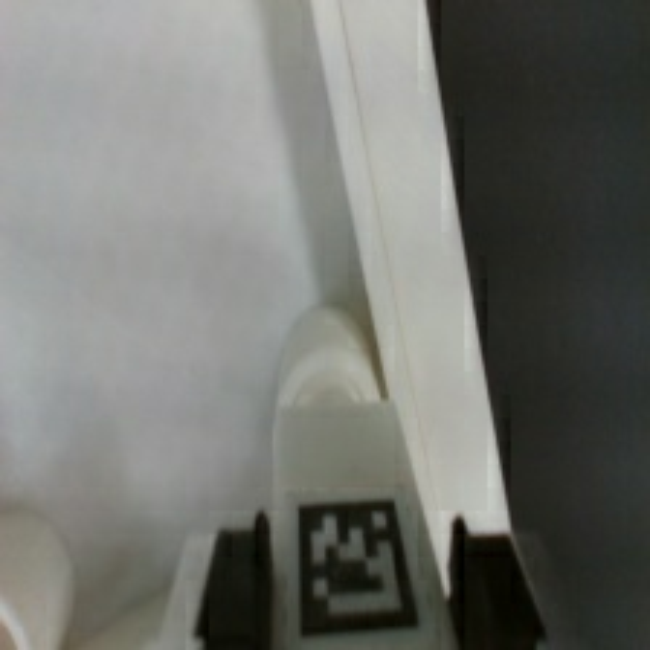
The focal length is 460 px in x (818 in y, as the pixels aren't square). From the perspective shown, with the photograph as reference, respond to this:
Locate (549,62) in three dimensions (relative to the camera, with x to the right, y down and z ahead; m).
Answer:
(0.071, -0.047, 0.149)

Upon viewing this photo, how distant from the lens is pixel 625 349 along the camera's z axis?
16.5 cm

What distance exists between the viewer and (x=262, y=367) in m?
0.157

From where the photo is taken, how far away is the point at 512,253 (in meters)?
0.158

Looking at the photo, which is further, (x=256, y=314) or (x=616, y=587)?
(x=616, y=587)

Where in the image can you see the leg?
(346,465)

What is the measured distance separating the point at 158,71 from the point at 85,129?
0.025 meters

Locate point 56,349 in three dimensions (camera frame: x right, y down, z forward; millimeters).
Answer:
(-91, 6, 153)

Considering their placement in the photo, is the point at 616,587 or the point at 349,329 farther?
the point at 616,587

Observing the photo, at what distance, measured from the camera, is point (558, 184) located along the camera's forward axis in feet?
0.510

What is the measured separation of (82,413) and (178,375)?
33 mm

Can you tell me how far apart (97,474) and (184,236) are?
0.058m

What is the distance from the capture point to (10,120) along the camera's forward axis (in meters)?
0.142

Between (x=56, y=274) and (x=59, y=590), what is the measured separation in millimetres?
60

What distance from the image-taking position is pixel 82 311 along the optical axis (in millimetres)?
152

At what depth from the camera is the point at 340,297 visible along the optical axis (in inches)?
6.08

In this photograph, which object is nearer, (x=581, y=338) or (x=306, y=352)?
(x=306, y=352)

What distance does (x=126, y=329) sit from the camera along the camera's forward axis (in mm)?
153
